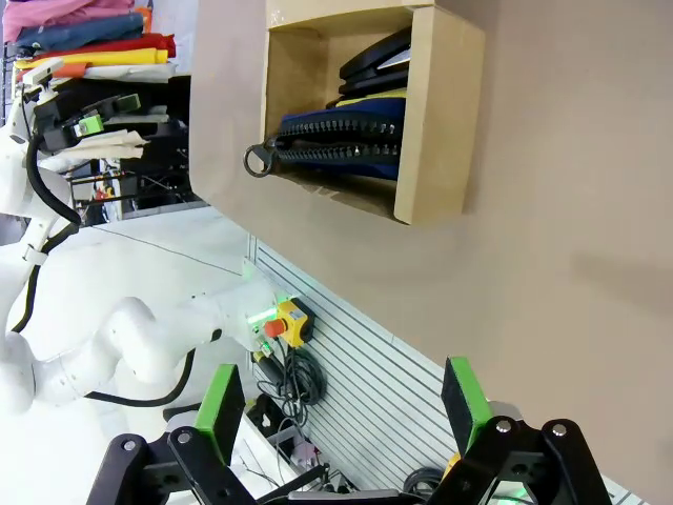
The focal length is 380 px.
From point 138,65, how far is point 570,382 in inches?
72.30

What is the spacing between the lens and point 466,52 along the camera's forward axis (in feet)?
0.918

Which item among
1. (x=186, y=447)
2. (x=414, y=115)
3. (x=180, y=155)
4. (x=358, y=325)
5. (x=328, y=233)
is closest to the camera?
(x=186, y=447)

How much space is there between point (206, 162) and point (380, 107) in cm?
59.5

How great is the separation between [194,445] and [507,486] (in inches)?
23.55

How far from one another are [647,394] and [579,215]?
17.0 cm

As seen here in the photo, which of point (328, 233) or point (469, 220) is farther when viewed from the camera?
point (328, 233)

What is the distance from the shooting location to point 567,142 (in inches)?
10.35

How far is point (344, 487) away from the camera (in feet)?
2.986

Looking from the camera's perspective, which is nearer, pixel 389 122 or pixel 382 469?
pixel 389 122

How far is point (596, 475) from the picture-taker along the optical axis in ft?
0.226

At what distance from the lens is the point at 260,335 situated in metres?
0.906

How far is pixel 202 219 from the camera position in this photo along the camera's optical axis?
1981mm

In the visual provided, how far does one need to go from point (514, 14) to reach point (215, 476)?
0.374 m

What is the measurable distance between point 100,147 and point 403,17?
1.704 metres

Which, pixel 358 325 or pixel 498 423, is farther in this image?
pixel 358 325

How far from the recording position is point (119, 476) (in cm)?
7.3

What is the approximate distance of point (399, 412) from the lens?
2.271 feet

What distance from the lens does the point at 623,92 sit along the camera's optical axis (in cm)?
21.3

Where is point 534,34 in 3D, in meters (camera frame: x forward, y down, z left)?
(0.254, -0.192, -0.169)

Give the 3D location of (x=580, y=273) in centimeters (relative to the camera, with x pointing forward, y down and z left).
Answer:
(27.7, 1.1, -20.7)

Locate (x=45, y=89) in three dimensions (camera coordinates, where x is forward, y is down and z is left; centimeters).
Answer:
(41.7, -25.8, 44.3)

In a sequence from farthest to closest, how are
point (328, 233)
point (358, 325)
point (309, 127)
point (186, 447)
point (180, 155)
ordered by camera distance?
point (180, 155) → point (358, 325) → point (328, 233) → point (309, 127) → point (186, 447)
